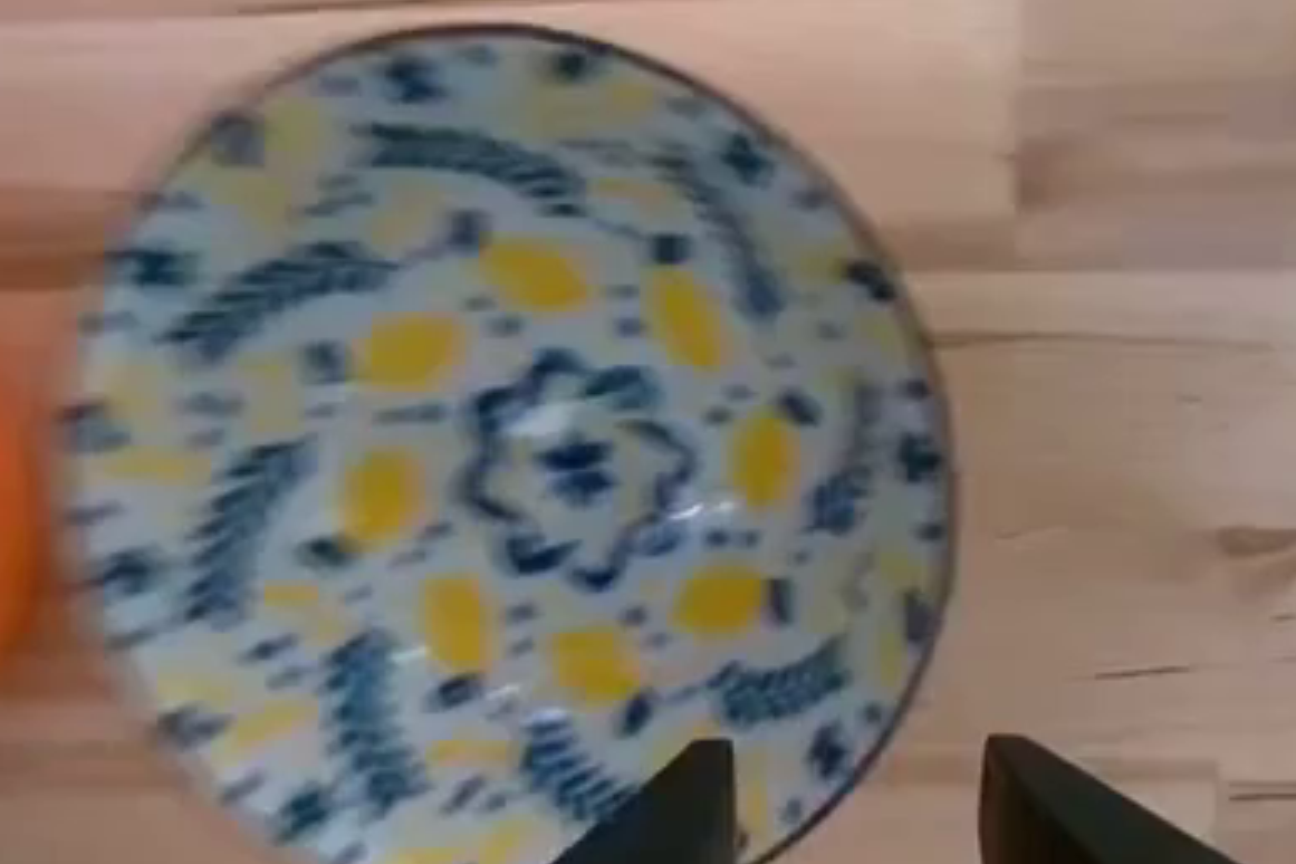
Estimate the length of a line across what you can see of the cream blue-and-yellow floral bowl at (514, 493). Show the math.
Real span ~ 12.1 cm
Opposite edges: (72, 535), (937, 389)
Span in pixels = sqrt((937 - 72)**2 + (535 - 389)**2) = 877 px
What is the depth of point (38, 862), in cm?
22.6
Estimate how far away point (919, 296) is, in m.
0.185
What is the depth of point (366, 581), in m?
0.182
